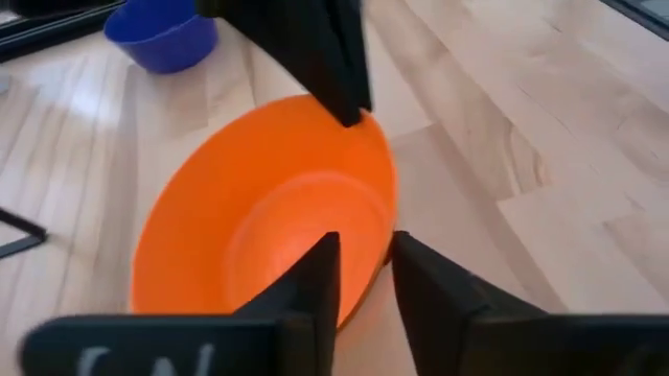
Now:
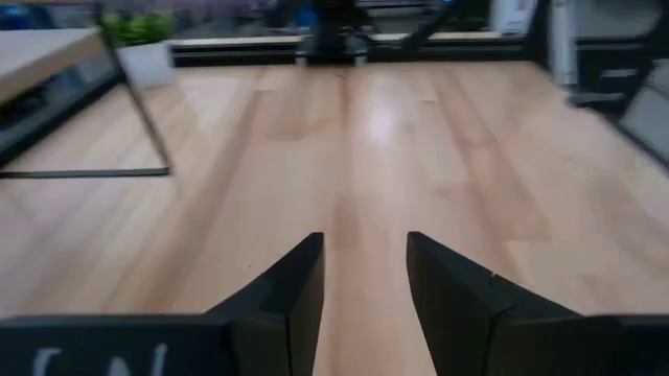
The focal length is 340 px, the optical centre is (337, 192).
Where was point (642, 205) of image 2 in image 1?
[639, 93]
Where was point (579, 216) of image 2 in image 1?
[572, 134]
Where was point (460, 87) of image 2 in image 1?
out of view
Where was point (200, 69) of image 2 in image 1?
[45, 51]
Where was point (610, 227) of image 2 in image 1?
[611, 137]
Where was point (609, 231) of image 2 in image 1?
[611, 144]
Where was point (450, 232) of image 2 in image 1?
[426, 209]
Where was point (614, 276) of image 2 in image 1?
[632, 209]
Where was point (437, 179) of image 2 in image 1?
[391, 132]
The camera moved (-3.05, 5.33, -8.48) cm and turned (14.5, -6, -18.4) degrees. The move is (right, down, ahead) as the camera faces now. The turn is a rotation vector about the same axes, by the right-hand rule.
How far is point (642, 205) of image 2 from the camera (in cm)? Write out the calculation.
In image 1: (639, 93)
Lens distortion: small
With the camera's turn undone = (639, 93) rotated by (-14.5, 6, 18.4) degrees = (711, 290)
Shift in y = 290 - 205 = 85 px
Pixels from centre = 290 - 192 = 98 px
Depth = (focal length * move down - pixels from centre * move ahead) / shift = (340 * 5.33 - 98 * (-8.48)) / 85 = (1812.2 - (-831.04)) / 85 = 2643.24 / 85 = 31.1 cm
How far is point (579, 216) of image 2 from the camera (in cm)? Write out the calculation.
In image 1: (572, 134)
Lens distortion: small
With the camera's turn undone = (572, 134) rotated by (-14.5, 6, 18.4) degrees = (626, 309)
Shift in y = 309 - 216 = 93 px
Pixels from centre = 309 - 192 = 117 px
Depth = (focal length * move down - pixels from centre * move ahead) / shift = (340 * 5.33 - 117 * (-8.48)) / 93 = (1812.2 - (-992.16)) / 93 = 2804.36 / 93 = 30.2 cm
